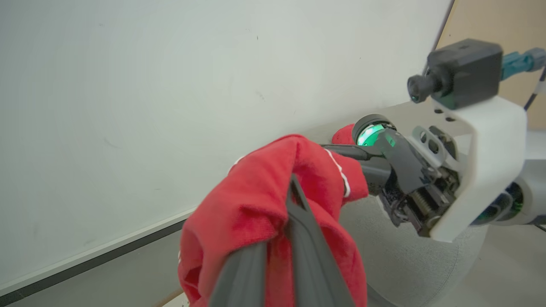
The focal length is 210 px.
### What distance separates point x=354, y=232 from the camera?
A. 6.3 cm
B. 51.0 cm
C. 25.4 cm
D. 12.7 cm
B. 51.0 cm

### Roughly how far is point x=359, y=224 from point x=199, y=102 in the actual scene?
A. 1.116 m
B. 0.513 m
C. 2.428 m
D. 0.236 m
B. 0.513 m

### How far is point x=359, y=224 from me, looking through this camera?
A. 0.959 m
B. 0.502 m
B. 0.502 m

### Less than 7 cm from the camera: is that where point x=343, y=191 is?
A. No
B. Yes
A. No

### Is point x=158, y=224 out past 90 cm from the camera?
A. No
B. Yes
A. No

